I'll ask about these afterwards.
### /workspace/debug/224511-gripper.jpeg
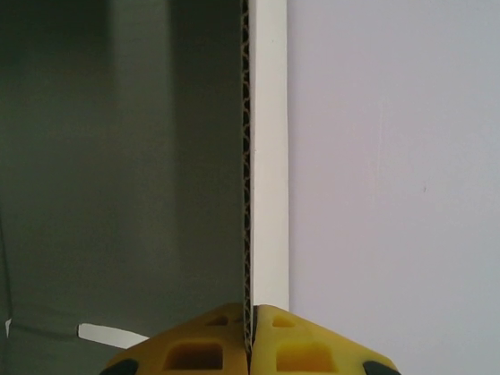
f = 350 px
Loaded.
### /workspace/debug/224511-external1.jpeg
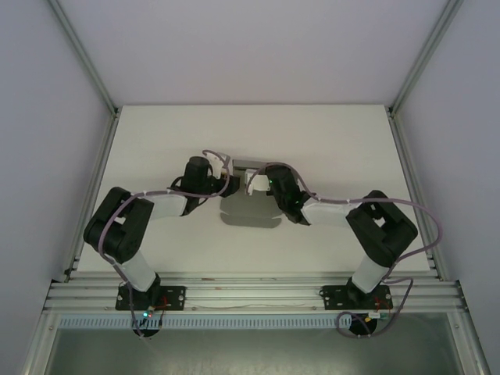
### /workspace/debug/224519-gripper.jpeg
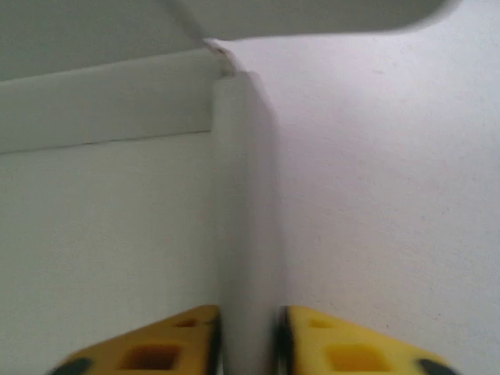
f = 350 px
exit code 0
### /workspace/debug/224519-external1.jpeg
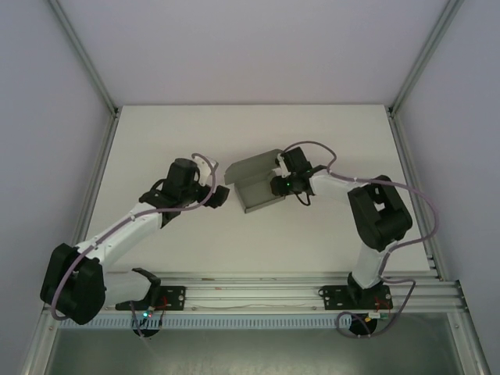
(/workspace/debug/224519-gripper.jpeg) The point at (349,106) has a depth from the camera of 0.103 m.
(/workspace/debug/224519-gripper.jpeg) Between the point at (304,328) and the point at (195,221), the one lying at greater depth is the point at (195,221).
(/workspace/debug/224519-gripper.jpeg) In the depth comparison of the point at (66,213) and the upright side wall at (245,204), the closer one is the upright side wall at (245,204).
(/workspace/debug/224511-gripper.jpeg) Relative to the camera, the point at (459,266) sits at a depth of 0.430 m.
